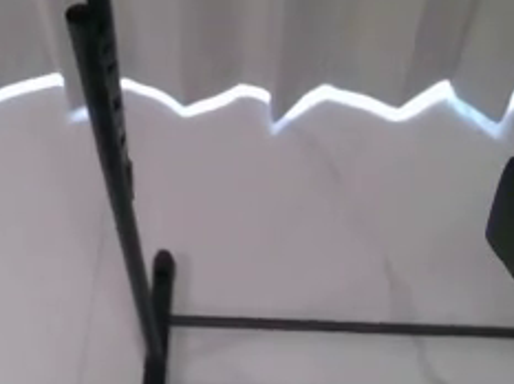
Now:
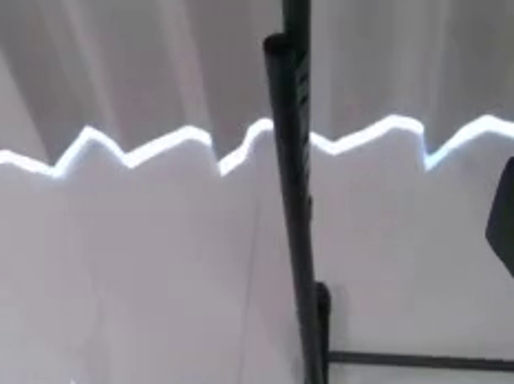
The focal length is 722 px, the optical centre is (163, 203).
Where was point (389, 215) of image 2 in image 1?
[235, 185]
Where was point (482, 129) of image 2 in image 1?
[321, 97]
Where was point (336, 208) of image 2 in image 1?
[186, 178]
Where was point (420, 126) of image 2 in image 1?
[266, 94]
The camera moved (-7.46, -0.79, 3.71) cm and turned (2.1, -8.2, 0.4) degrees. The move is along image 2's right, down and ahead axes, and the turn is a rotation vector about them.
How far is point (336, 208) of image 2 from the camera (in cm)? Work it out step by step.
In image 1: (186, 178)
Lens distortion: small
Without the rotation = (186, 178) rotated by (-2.1, 8.2, -0.4) degrees = (291, 204)
Disparity in x = 291 − 336 = -45 px
Pixels from centre = 291 − 163 = 128 px
Depth = (focal length × move right − pixels from centre × move ahead) ÷ disparity = (722 × (-7.46) − 128 × 3.71) ÷ (-45) = (-5386.12 − 474.88) ÷ (-45) = -5861 ÷ (-45) = 130.2 cm
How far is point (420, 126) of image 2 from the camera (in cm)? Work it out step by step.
In image 1: (266, 94)
Lens distortion: small
Without the rotation = (266, 94) rotated by (-2.1, 8.2, -0.4) degrees = (373, 117)
Disparity in x = 373 − 420 = -47 px
Pixels from centre = 373 − 163 = 210 px
Depth = (focal length × move right − pixels from centre × move ahead) ÷ disparity = (722 × (-7.46) − 210 × 3.71) ÷ (-47) = (-5386.12 − 779.1) ÷ (-47) = -6165.22 ÷ (-47) = 131.2 cm
